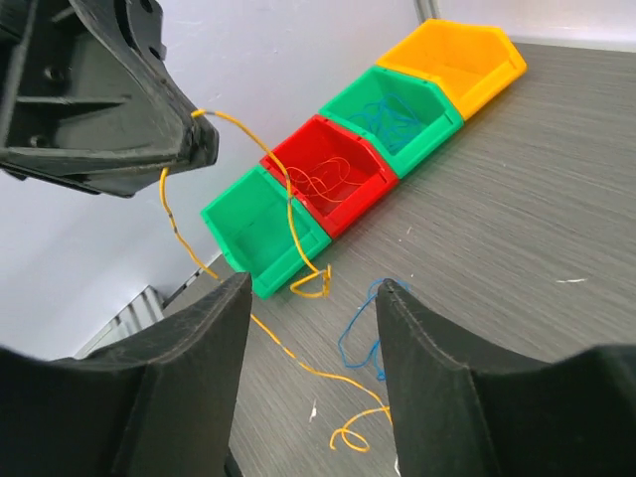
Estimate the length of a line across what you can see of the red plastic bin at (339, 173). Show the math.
Actual span: about 11.8 cm
Edges: (298, 199), (366, 141)
Apparent span = sqrt((366 - 298)^2 + (199 - 141)^2) = 89 px
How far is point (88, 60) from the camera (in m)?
0.16
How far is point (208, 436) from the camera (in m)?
0.10
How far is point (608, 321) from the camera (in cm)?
34.0
